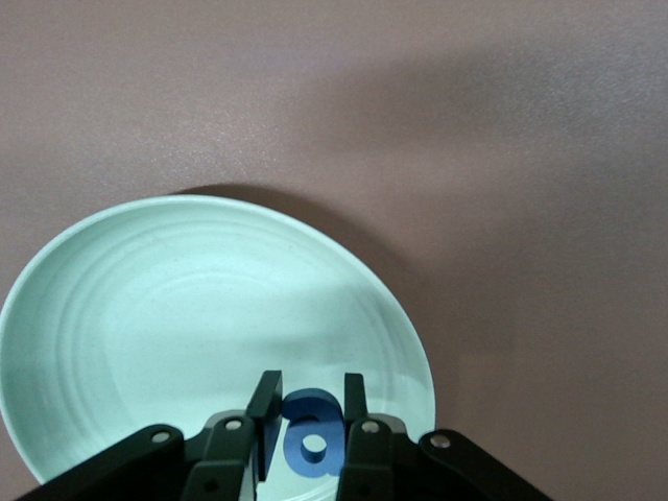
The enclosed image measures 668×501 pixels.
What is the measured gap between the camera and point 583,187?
0.17m

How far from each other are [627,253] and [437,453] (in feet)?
0.45

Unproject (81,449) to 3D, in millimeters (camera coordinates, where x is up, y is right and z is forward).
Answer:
(-101, -133, 209)

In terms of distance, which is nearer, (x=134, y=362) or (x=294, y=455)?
(x=294, y=455)

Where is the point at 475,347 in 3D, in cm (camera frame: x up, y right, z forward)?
(-4.4, 6.7, 19.5)

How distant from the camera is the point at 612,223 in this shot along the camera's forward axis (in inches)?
6.88

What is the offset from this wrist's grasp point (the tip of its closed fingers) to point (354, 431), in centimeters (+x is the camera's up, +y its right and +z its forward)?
(1.1, 1.5, -4.8)

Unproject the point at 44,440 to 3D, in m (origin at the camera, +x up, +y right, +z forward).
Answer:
(-0.093, -0.146, 0.200)

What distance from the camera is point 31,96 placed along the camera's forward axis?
0.17 meters

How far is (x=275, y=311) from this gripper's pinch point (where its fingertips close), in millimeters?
48

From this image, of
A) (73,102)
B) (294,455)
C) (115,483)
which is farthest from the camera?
(73,102)

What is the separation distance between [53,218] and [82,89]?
0.202 feet

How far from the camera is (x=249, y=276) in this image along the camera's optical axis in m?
0.19

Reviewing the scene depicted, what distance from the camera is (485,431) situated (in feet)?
0.68

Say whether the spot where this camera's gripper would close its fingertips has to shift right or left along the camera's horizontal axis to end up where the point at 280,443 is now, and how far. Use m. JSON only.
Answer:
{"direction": "left", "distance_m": 0.020}

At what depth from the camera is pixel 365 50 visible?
0.16 metres

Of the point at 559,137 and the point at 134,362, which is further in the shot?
the point at 134,362

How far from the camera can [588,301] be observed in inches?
7.29

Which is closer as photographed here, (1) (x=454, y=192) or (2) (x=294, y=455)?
(2) (x=294, y=455)

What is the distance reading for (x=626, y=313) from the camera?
0.609 ft

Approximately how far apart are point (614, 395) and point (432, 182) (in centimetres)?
14.1

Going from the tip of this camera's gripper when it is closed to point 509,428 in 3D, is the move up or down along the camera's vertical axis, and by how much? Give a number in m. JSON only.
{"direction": "down", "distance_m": 0.027}

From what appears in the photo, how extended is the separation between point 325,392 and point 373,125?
0.360 feet

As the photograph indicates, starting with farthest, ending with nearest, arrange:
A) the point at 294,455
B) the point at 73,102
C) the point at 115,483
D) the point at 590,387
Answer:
the point at 590,387 > the point at 73,102 > the point at 294,455 > the point at 115,483

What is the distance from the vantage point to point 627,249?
178 mm

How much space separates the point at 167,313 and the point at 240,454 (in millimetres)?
111

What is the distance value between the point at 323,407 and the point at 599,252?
0.14m
